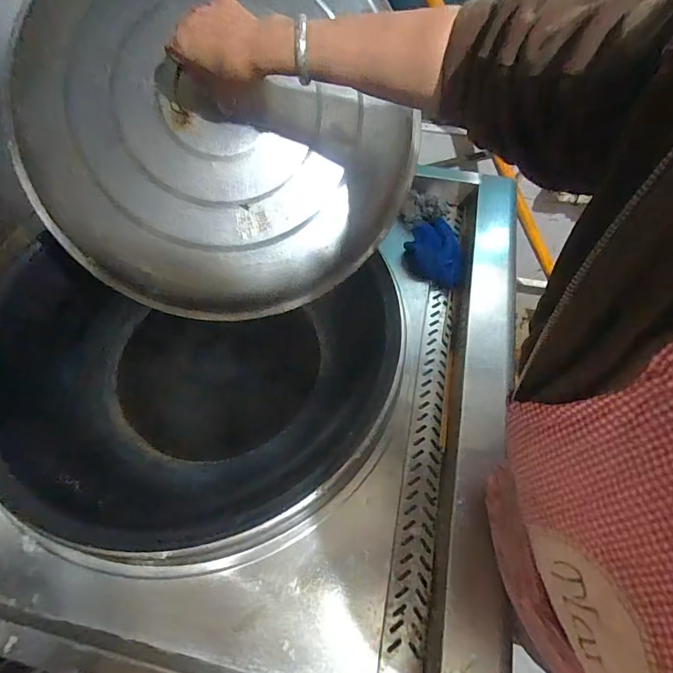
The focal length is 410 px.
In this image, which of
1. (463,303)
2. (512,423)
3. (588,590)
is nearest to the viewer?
(588,590)

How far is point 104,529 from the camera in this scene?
0.506 metres

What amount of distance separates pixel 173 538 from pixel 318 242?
43.1 centimetres

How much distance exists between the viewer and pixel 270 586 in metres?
0.543

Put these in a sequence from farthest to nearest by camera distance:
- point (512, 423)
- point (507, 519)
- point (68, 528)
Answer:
1. point (68, 528)
2. point (507, 519)
3. point (512, 423)

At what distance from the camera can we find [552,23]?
0.291 metres

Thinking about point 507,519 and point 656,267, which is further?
point 507,519

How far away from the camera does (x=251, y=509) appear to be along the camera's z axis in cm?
52.8

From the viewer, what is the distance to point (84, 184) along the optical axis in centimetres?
53.6

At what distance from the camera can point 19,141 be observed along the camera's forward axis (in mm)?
549

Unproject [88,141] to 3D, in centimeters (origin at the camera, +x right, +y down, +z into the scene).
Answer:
(-31.6, -24.9, 52.8)

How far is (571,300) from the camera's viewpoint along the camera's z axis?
9.02 inches

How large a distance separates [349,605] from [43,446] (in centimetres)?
49.4

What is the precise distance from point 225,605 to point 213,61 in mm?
638

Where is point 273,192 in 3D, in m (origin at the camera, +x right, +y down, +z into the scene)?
(-0.085, -0.196, 0.564)

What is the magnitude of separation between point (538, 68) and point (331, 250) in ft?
1.188

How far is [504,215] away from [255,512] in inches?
30.03

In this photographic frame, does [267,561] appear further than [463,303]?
No

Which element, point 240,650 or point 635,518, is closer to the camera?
point 635,518

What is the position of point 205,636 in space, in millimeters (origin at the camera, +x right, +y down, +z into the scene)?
(-162, 372, 514)

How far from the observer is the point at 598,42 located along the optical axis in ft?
0.840

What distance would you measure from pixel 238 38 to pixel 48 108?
0.304 metres

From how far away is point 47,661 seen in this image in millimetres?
456
